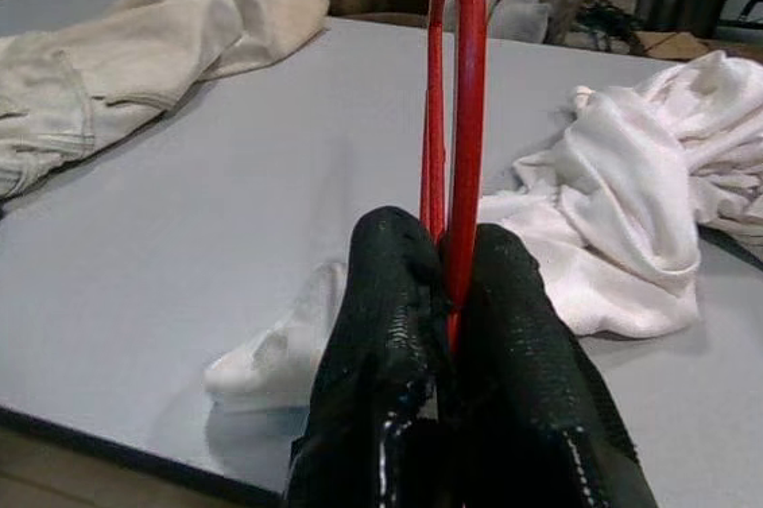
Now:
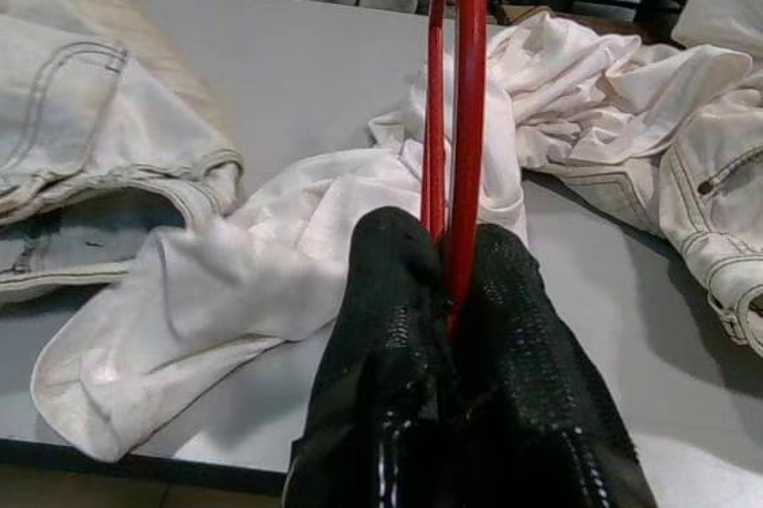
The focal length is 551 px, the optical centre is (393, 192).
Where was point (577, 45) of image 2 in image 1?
[761, 88]
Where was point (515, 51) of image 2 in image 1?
[681, 93]
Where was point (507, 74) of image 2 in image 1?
[675, 119]
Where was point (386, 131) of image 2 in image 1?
[534, 173]
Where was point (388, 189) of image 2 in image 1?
[547, 240]
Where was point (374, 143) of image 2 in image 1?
[520, 186]
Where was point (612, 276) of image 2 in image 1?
out of view
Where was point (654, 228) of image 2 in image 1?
out of view
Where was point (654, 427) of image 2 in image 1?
out of view
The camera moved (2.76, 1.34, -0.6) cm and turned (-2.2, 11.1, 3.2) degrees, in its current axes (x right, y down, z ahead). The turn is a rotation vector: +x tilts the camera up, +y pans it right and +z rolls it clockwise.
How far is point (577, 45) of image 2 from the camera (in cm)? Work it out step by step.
Same point in image 1: (761, 88)
Lens distortion: small
With the camera's turn undone = (761, 88) rotated by (2.2, -11.1, -3.2) degrees = (619, 61)
Shift in x = 619 - 577 = 42 px
Pixels from centre = 619 - 393 = 226 px
Depth = (focal length × move right - pixels from centre × move ahead) / shift = (551 × 2.76 - 226 × (-0.6)) / 42 = (1520.76 - (-135.6)) / 42 = 1656.36 / 42 = 39.4 cm
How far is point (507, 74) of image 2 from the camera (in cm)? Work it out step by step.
Same point in image 1: (675, 119)
Lens distortion: small
With the camera's turn undone = (675, 119) rotated by (2.2, -11.1, -3.2) degrees = (548, 92)
Shift in x = 548 - 507 = 41 px
Pixels from centre = 548 - 393 = 155 px
Depth = (focal length × move right - pixels from centre × move ahead) / shift = (551 × 2.76 - 155 × (-0.6)) / 41 = (1520.76 - (-93)) / 41 = 1613.76 / 41 = 39.4 cm
